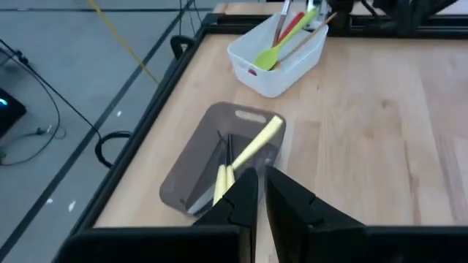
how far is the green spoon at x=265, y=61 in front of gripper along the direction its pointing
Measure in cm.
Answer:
Estimated 43.6 cm.
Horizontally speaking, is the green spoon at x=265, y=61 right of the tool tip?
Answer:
Yes
